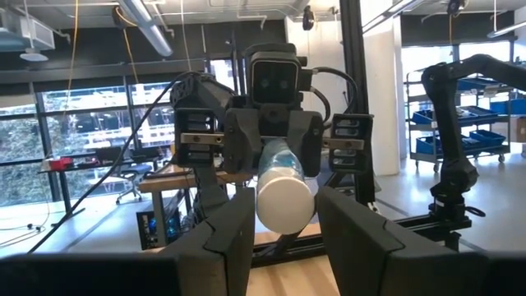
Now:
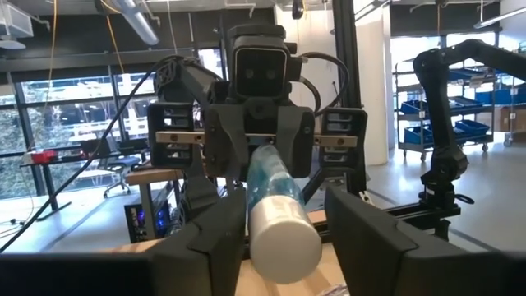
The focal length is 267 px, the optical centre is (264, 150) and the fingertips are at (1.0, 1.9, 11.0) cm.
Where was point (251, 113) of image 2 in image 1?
[265, 118]
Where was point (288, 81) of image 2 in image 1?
[299, 91]
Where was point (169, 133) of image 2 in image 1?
[193, 135]
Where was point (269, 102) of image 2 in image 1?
[282, 108]
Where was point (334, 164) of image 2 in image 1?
[342, 166]
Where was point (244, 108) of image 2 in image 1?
[259, 112]
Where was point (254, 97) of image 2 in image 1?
[268, 103]
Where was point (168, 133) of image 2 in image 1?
[191, 135]
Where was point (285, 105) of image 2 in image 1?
[296, 110]
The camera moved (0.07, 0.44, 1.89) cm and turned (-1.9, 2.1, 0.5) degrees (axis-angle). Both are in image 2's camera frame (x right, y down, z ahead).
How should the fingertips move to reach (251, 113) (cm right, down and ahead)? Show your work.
Match in image 1: (265, 118)
Lens distortion: small
Corrected for the turn = (265, 118) rotated by (1.9, -2.1, -0.5) degrees = (255, 109)
Disparity in x = 255 − 251 = 4 px, too small to triangulate
Depth by eye ≈ 22.8 cm
Right of the camera = (x − centre x) × depth / focal length = (251 − 264) × 22.8 / 267 = -1.1 cm
Down from the camera = (y − centre y) × depth / focal length = (113 − 150) × 22.8 / 267 = -3.2 cm
From the fingertips = (right, down, depth) − fingertips = (-1.1, -3.2, 22.8) − (1.0, 1.9, 11.0) = (-2.1, -5.1, 11.8) cm
Is that point where the fingertips would close? no
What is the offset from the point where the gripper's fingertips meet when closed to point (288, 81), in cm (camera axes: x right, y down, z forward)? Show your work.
Match in image 1: (299, 91)
Lens distortion: small
Corrected for the turn = (299, 91) rotated by (1.9, -2.1, -0.5) degrees = (289, 82)
Disparity in x = 289 − 288 = 1 px, too small to triangulate
Depth by eye ≈ 24.3 cm
Right of the camera = (x − centre x) × depth / focal length = (288 − 264) × 24.3 / 267 = 2.2 cm
Down from the camera = (y − centre y) × depth / focal length = (81 − 150) × 24.3 / 267 = -6.3 cm
From the fingertips = (right, down, depth) − fingertips = (2.2, -6.3, 24.3) − (1.0, 1.9, 11.0) = (1.2, -8.2, 13.3) cm
Is that point where the fingertips would close? no
